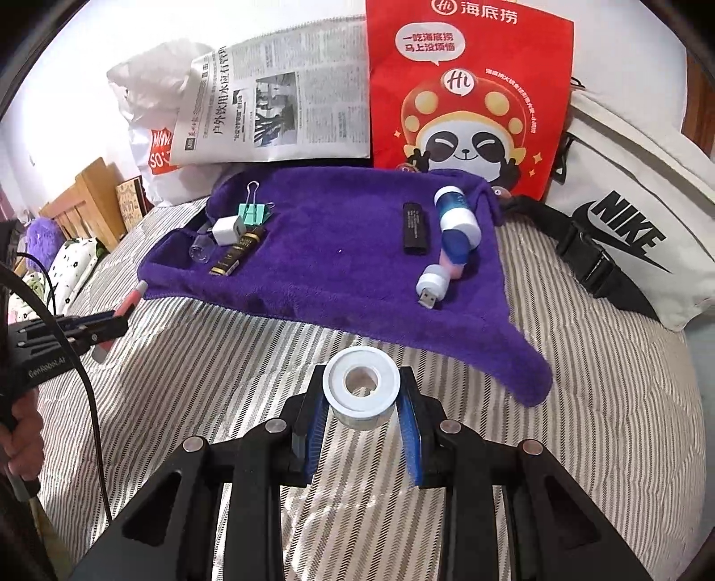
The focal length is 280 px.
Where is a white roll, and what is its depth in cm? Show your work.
Pixel: (361, 366)
Edges: (323, 377), (396, 397)
Size in the image = √((396 − 323)² + (397 − 377)²) = 76 px
Actual size ≈ 2.9 cm
Depth = focal length × actual size ÷ size in the image = 280 × 2.9 ÷ 76 = 10.7 cm
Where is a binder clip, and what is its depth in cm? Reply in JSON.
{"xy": [254, 214], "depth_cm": 29.4}
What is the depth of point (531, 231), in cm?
28.1
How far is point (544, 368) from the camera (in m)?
0.15
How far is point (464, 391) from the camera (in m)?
0.17
